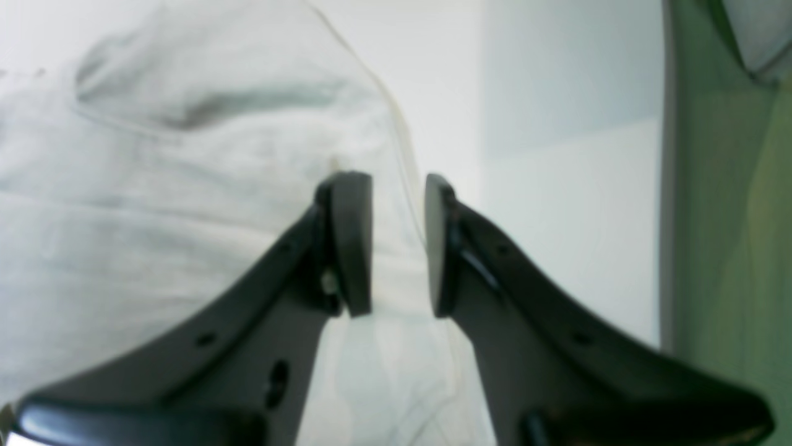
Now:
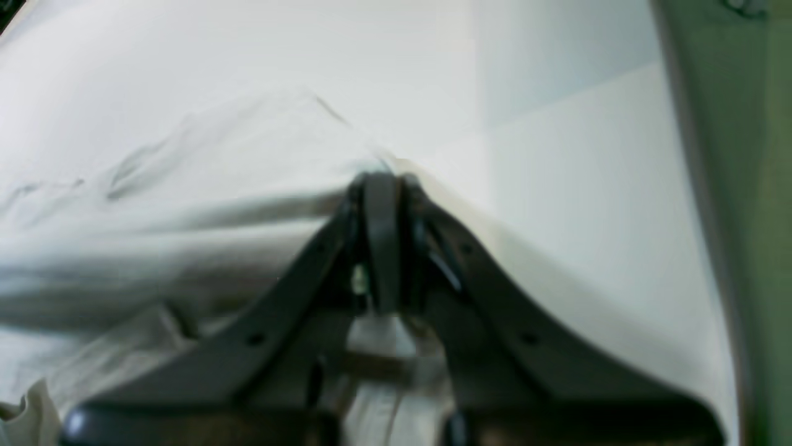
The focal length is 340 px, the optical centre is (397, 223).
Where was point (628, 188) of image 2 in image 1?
[604, 261]
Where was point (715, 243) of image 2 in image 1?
[664, 330]
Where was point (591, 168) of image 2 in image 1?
[575, 233]
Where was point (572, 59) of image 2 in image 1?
[579, 100]
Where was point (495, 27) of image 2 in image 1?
[508, 37]
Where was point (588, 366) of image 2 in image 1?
on the gripper
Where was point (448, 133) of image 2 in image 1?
[443, 164]
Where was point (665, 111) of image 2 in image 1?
[652, 184]
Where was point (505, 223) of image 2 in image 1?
hidden
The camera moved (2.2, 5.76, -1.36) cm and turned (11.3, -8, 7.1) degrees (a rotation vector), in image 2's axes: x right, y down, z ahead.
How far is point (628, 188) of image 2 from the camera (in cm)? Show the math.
In image 1: (604, 261)
Lens distortion: small
Without the rotation = (604, 261) rotated by (-11.3, 8, -7.1) degrees = (694, 306)
Disparity in y = 306 - 188 = 118 px
Pixels from centre = 306 - 223 = 83 px
Depth = (focal length × move down - pixels from centre × move ahead) / disparity = (340 × 5.76 - 83 × (-1.36)) / 118 = (1958.4 - (-112.88)) / 118 = 2071.28 / 118 = 17.6 cm
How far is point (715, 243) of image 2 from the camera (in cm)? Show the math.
In image 1: (664, 330)
Lens distortion: small
Without the rotation = (664, 330) rotated by (-11.3, 8, -7.1) degrees = (799, 385)
Disparity in y = 385 - 243 = 142 px
Pixels from centre = 385 - 223 = 162 px
Depth = (focal length × move down - pixels from centre × move ahead) / disparity = (340 × 5.76 - 162 × (-1.36)) / 142 = (1958.4 - (-220.32)) / 142 = 2178.72 / 142 = 15.3 cm
